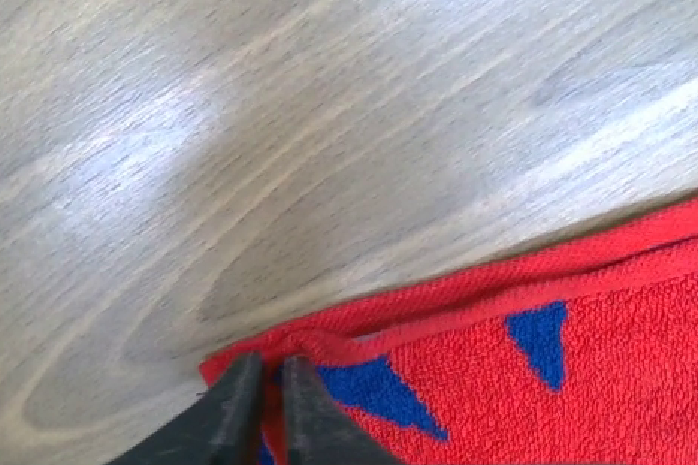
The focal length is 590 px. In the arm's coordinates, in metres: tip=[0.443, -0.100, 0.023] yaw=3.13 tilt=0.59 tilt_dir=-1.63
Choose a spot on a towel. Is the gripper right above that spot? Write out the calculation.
Towel: pixel (612, 346)
Spot straight below the gripper: (272, 360)
Error right in the picture ≈ 0.091 m
Error up in the picture ≈ 0.001 m
Picture right, in the arm's axes = (cos(yaw), sin(yaw)) = (cos(3.13), sin(3.13)) = (-1.000, 0.012)
Picture up, in the arm's axes = (-sin(yaw), cos(yaw)) = (-0.012, -1.000)
Move = error right · picture right + error up · picture up = 0.091 · (-1.000, 0.012) + 0.001 · (-0.012, -1.000) = (-0.091, 0.000) m
Target = tip + move = (0.443, -0.100) + (-0.091, 0.000) = (0.352, -0.100) m
Length of the move = √((-0.091)² + 0.000²) = 0.091 m
Lined up (within 0.02 m)? 0.091 ≥ 0.02, so no
